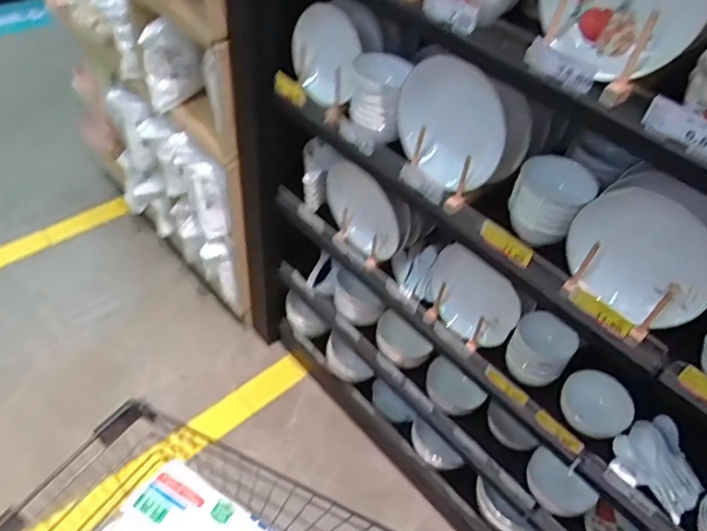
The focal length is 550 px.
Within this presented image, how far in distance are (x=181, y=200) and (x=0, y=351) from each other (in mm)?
797

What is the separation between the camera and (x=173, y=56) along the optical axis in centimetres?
140.9

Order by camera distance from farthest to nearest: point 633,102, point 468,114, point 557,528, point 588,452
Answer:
point 557,528 → point 588,452 → point 468,114 → point 633,102

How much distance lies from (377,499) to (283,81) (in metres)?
1.278

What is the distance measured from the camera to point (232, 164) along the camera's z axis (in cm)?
139.4

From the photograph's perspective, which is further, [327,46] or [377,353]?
[377,353]

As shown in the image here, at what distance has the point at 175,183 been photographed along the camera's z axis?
1.692 meters

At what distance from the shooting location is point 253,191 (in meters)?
1.419

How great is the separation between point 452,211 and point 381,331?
1.619ft

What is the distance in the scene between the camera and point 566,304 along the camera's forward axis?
0.874 metres

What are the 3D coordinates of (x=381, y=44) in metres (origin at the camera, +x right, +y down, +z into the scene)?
(0.054, -0.422, 1.055)

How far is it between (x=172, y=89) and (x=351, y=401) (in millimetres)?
1026

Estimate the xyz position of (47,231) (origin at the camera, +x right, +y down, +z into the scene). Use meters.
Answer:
(-1.221, -0.136, 2.200)

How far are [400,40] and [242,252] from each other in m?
0.832

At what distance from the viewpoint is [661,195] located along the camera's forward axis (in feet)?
2.415

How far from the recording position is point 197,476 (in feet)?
3.347

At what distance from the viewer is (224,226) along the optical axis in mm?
1555

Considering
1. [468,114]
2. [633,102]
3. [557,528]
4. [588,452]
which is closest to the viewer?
[633,102]

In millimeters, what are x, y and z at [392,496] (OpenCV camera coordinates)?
(120, 708, 1690)

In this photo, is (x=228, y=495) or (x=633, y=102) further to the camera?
(x=228, y=495)

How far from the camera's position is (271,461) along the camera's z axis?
74.73 inches

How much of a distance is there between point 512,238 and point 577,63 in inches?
11.56

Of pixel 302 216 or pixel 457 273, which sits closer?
pixel 457 273
